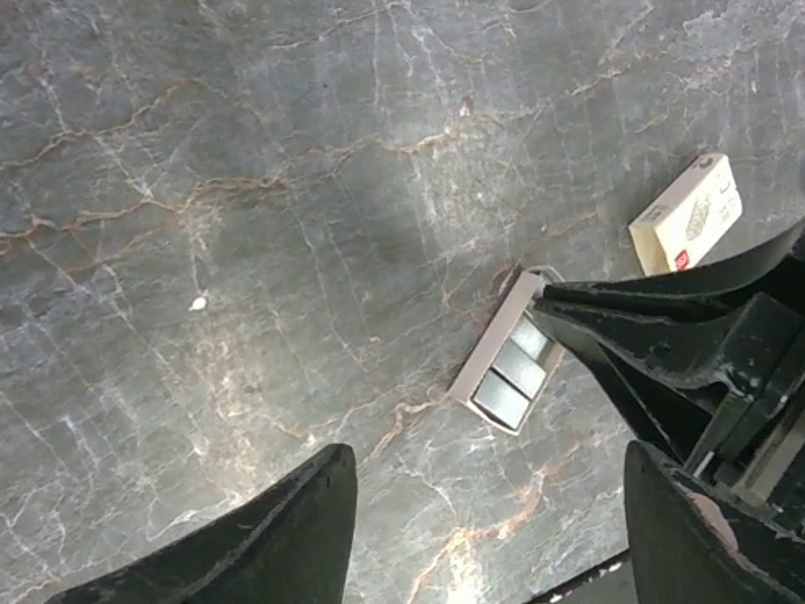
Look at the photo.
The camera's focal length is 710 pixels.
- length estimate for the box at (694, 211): 2.2 inches
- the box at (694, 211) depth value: 11.8 inches
